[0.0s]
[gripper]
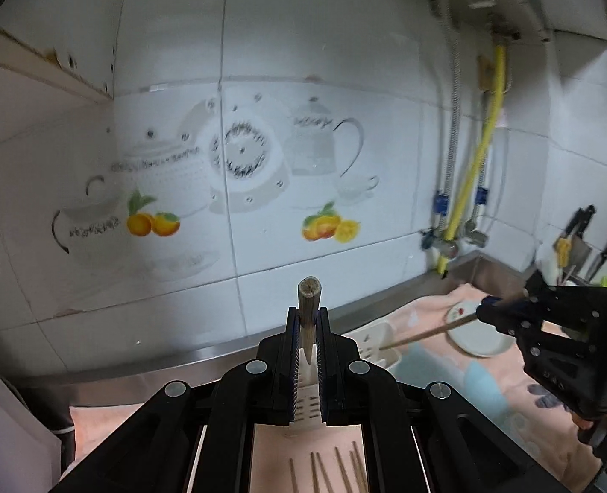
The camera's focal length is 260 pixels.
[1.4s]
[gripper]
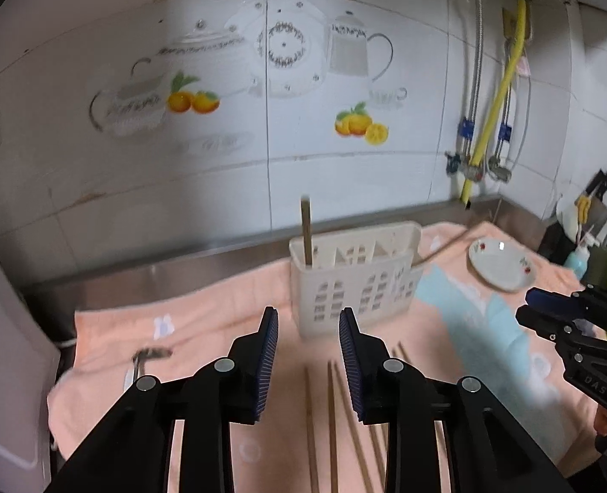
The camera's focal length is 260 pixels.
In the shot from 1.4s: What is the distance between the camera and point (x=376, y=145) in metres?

About 0.391 meters.

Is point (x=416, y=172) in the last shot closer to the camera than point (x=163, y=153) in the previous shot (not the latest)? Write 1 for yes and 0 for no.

0

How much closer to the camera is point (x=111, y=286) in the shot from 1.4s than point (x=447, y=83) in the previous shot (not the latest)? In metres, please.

0.063 meters.

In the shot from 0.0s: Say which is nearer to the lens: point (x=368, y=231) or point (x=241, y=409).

Point (x=241, y=409).

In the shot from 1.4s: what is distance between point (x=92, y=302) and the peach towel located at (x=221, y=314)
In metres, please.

About 0.222 meters.

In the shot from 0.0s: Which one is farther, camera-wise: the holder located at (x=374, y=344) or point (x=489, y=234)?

Point (x=489, y=234).

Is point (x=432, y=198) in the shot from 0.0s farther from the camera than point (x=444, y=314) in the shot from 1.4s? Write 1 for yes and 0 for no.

1

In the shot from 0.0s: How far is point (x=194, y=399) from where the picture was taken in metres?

About 0.066 meters.

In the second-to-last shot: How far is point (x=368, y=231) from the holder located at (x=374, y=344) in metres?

About 0.184 meters.

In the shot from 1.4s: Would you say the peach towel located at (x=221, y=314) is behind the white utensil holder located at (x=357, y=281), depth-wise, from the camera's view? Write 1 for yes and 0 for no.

1

